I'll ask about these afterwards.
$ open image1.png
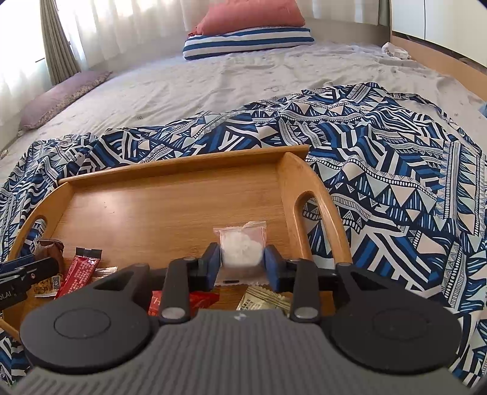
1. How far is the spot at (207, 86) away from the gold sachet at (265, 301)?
Close to 551 mm.
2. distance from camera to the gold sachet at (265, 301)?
Somewhere near 142 mm.
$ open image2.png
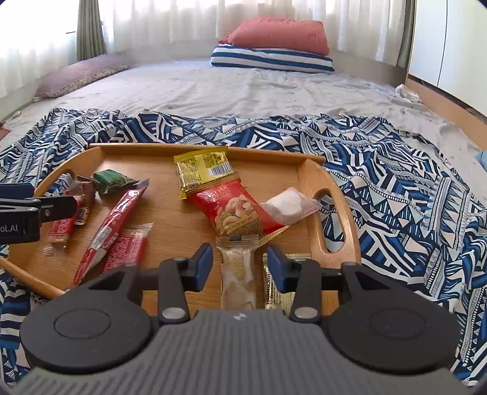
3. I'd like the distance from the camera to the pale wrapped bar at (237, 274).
Estimated at 159 mm.
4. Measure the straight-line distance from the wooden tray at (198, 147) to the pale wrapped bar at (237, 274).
About 206 mm.
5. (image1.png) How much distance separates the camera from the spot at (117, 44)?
1156 mm or so.
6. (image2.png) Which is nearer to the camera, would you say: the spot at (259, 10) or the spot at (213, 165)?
Going with the spot at (213, 165).
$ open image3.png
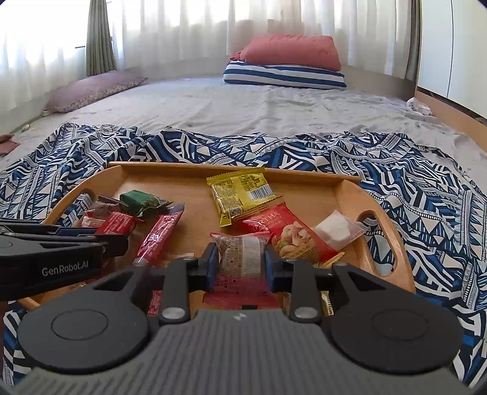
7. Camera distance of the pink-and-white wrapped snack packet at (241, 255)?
That's 131 mm.
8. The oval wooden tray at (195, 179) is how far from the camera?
302 mm or so.
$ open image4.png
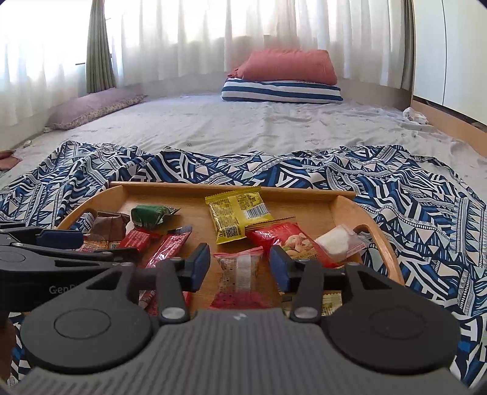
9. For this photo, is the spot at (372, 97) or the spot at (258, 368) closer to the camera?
Should be the spot at (258, 368).
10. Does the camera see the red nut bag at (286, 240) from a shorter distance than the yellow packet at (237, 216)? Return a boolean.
True
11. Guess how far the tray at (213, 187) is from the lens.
It's about 314 mm away.
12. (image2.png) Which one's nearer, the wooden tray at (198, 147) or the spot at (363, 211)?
That would be the spot at (363, 211).
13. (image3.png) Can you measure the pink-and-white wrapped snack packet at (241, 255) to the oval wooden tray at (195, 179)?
Looks like 191 mm.
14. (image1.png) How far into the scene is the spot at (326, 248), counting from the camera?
Around 179 mm.
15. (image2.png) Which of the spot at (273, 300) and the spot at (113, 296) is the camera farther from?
It would be the spot at (273, 300).
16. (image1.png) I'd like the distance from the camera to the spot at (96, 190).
It's 274 mm away.
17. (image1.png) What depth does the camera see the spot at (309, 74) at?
Its depth is about 536 mm.
